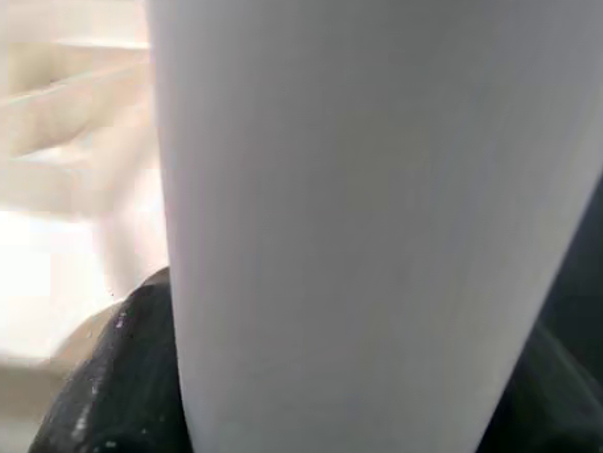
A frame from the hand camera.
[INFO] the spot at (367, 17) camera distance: 42 mm
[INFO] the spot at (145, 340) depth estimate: 61 mm
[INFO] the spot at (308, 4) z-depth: 42 mm
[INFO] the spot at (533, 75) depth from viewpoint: 44 mm
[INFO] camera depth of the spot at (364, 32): 42 mm
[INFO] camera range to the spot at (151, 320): 64 mm
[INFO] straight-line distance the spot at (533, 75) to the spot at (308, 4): 19 mm
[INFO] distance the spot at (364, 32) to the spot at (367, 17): 1 mm
